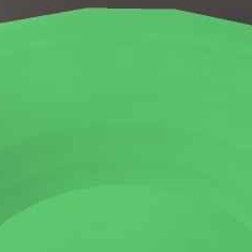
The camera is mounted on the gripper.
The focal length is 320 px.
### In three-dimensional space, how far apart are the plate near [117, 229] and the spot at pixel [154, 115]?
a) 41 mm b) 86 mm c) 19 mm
a)

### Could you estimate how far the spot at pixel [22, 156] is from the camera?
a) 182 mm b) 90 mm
b)

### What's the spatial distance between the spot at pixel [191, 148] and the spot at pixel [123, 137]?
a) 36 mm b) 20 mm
b)

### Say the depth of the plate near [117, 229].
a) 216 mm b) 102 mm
b)

